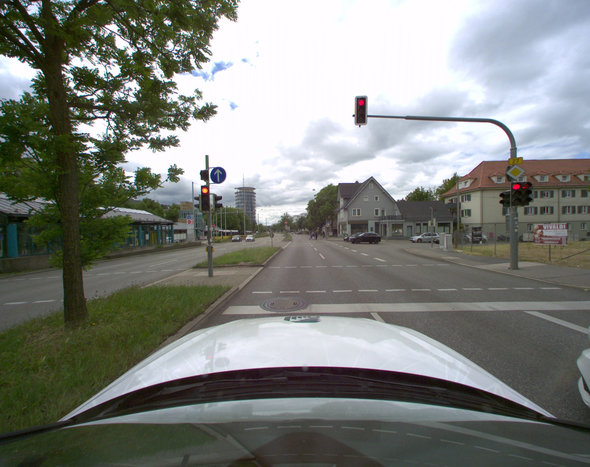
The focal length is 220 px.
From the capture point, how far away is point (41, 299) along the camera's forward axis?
18.9 ft

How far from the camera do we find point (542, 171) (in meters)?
40.3

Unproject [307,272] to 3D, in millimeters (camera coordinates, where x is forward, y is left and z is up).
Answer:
(8578, -313, -1545)

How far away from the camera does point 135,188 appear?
159 inches

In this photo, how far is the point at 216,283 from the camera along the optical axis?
666cm

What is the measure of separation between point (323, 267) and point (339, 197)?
4306 centimetres

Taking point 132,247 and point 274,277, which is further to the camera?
point 132,247

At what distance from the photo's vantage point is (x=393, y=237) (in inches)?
1557

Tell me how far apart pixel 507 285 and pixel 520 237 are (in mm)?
6090

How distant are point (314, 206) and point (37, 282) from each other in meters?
58.7

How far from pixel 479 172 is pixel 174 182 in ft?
179

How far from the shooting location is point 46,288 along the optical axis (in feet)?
24.0

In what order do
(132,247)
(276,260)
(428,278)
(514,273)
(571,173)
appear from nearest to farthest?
(428,278) < (514,273) < (276,260) < (132,247) < (571,173)

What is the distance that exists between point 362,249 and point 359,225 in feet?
105

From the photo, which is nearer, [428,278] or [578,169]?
[428,278]

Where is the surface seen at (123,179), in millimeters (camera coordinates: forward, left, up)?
(3897, 3107, 915)

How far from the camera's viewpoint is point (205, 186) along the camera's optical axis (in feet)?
24.9

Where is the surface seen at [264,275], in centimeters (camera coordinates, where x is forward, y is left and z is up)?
(807, 126, -155)

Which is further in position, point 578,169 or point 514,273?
point 578,169

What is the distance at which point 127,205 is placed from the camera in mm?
3587

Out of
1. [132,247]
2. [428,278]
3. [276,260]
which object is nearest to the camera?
[428,278]

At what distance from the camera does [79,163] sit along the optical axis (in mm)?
3037

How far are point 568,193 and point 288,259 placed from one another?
56537mm
